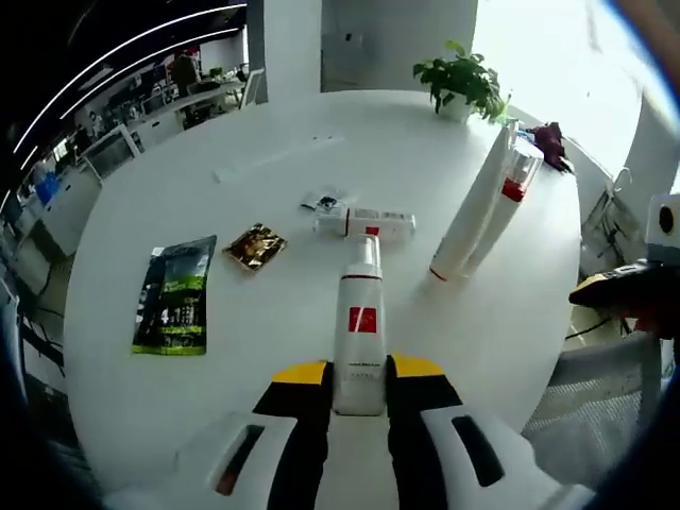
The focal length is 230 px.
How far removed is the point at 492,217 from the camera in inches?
6.90

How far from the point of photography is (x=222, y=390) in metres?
0.16

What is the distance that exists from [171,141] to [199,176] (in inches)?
18.26

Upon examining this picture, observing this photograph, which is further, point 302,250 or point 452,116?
point 452,116

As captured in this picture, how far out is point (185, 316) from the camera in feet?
0.64

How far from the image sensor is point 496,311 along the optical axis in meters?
0.21

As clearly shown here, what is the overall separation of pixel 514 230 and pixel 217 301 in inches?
17.84

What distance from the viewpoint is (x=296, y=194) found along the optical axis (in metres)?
0.33

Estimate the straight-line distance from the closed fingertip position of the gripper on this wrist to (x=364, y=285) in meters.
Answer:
0.04

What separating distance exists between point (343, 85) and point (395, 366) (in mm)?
3541

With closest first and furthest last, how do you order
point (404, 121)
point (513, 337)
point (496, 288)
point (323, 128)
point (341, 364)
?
point (341, 364), point (513, 337), point (496, 288), point (323, 128), point (404, 121)

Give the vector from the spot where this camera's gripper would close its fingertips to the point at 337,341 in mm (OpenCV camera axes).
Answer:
(-1, -5, -13)

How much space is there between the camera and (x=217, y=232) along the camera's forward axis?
0.909ft

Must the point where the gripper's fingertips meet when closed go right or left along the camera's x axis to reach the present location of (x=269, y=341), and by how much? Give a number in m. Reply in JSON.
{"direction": "left", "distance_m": 0.068}

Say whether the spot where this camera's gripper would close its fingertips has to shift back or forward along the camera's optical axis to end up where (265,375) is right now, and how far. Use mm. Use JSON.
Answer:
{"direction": "forward", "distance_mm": 47}

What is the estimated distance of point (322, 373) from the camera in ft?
0.31

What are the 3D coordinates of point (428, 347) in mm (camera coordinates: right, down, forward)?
(81, 89, 193)

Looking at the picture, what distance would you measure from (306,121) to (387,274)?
0.54 meters

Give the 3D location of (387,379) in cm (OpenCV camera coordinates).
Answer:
(2.1, 6.1, 9.6)

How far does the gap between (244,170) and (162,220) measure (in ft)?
0.61

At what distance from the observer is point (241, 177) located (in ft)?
1.19

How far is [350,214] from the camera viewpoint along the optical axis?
26.3cm

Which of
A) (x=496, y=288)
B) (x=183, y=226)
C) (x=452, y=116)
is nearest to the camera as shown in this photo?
(x=496, y=288)

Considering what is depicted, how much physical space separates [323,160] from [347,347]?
0.37 meters

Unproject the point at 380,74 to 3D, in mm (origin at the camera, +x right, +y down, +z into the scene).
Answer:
(458, -2267, 2140)

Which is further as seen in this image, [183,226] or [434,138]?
[434,138]

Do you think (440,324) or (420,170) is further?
(420,170)
